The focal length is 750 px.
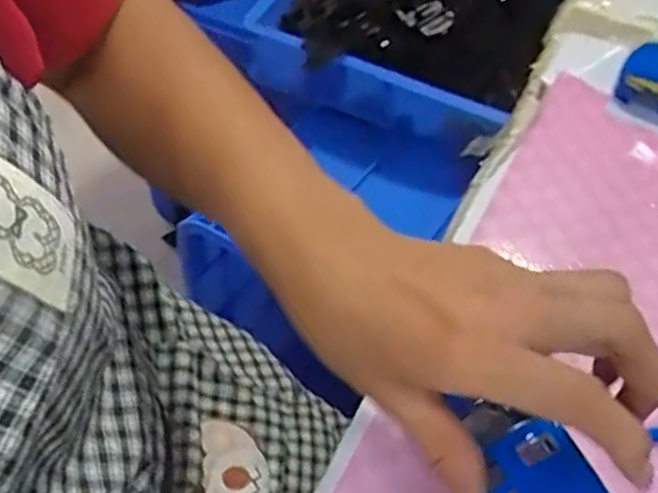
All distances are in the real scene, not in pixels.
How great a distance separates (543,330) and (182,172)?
6.95 inches

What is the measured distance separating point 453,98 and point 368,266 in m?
0.554

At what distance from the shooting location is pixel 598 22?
1.869ft

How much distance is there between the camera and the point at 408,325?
264 mm

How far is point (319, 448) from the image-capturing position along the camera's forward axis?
55.0 centimetres

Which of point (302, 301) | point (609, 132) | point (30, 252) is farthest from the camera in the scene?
point (609, 132)

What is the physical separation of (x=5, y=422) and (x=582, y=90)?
41.4cm

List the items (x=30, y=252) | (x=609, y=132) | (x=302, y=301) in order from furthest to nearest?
(x=609, y=132), (x=302, y=301), (x=30, y=252)

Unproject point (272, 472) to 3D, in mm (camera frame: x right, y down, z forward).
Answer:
(-37, 151, 499)

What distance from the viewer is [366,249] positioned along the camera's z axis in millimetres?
286

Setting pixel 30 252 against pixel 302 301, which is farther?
pixel 302 301

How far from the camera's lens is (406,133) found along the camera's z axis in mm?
885

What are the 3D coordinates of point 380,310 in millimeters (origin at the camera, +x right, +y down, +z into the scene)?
(19, 23, 270)

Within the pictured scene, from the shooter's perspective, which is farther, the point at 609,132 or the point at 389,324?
the point at 609,132

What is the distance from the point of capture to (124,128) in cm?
38.3

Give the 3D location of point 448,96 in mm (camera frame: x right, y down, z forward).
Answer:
(127, -159, 801)

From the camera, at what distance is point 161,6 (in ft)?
1.342

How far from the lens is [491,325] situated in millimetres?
259

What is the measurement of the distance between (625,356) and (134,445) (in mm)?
230

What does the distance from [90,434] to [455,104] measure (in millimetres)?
568

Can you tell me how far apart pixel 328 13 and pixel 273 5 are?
8.6cm

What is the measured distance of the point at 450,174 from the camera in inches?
33.91
